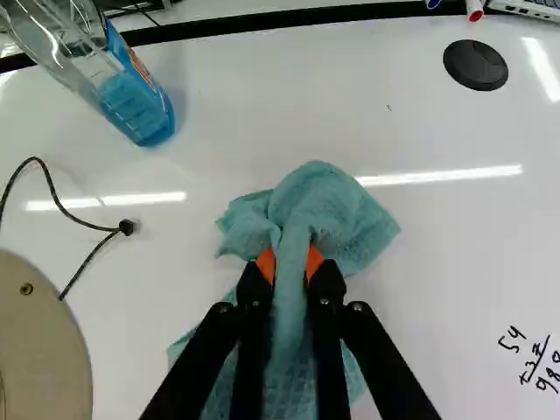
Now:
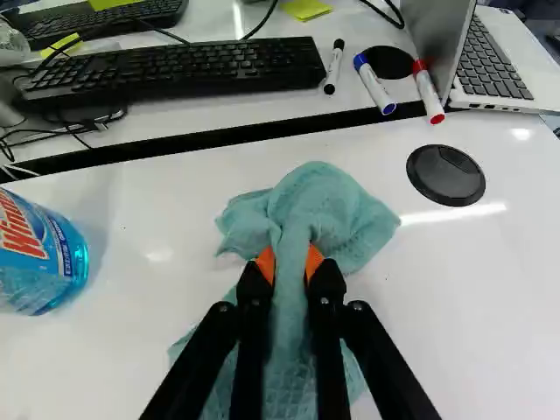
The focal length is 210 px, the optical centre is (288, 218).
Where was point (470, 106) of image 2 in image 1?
[506, 8]
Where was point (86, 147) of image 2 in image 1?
[155, 24]
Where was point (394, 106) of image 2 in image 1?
[438, 1]
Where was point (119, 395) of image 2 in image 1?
[214, 199]
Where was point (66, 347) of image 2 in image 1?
[169, 170]
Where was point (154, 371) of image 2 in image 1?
[238, 185]
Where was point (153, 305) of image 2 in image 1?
[232, 146]
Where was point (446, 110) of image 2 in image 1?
[484, 10]
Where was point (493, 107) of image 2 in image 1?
[527, 11]
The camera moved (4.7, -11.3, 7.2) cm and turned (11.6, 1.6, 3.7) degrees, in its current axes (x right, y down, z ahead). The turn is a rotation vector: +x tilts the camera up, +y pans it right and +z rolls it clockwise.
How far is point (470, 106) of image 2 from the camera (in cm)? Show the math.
Same point in image 1: (506, 8)
Lens distortion: too large to triangulate
Depth by eye ≈ 27.6 cm
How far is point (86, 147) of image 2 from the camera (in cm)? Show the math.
Same point in image 1: (155, 24)
Lens distortion: too large to triangulate
Depth by eye ≈ 27.4 cm
